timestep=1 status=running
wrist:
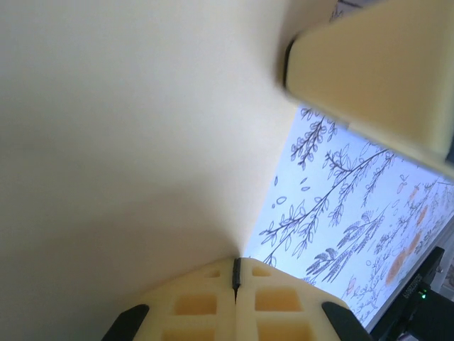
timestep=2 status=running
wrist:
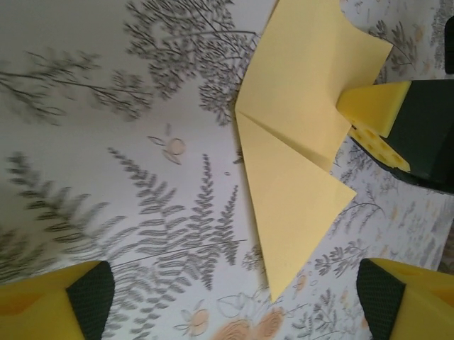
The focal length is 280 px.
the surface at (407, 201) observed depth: 34.6 cm.
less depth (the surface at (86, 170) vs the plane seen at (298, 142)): The surface at (86, 170).
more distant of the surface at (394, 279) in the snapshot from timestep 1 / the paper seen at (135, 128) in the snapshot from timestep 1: The surface at (394, 279) in the snapshot from timestep 1.
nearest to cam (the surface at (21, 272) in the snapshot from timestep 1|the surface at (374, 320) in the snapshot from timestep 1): The surface at (21, 272) in the snapshot from timestep 1.
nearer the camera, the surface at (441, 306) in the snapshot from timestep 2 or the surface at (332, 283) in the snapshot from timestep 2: The surface at (441, 306) in the snapshot from timestep 2.
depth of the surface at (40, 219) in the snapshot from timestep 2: 9.4 cm.
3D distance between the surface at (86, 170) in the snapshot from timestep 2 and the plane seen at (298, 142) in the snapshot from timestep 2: 12.0 cm.
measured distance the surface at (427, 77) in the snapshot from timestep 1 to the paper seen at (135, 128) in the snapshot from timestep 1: 5.7 cm.
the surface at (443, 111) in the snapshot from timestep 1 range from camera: 5.0 cm.
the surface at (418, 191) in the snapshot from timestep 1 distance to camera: 22.2 cm.
